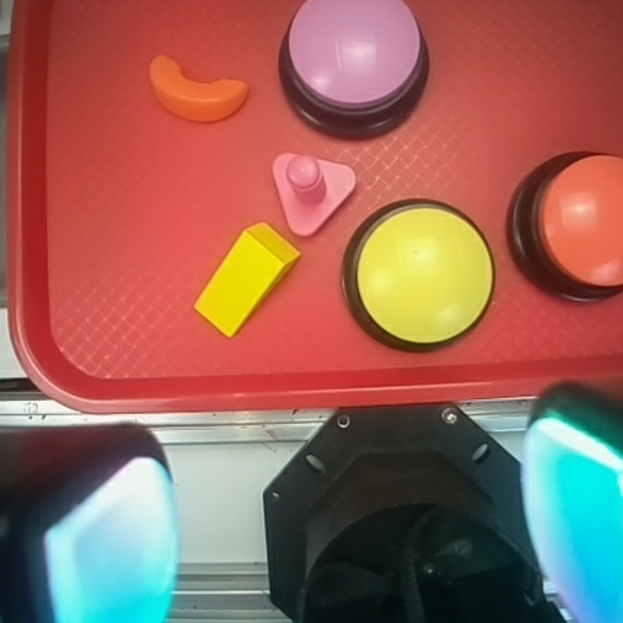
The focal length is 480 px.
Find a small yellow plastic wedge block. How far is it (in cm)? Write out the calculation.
Pixel: (247, 279)
Edges: (208, 320), (279, 234)
Size in the image = √((279 − 208)² + (320 − 234)²) = 112 px
Actual size ≈ 6.3 cm
Distance from the camera = focal length × actual size ÷ size in the image = 480 × 6.3 ÷ 112 = 27.0 cm
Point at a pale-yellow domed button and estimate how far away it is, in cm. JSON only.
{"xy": [417, 275], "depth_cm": 24.4}
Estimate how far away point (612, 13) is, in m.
0.293
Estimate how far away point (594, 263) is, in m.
0.249
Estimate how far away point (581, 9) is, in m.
0.293
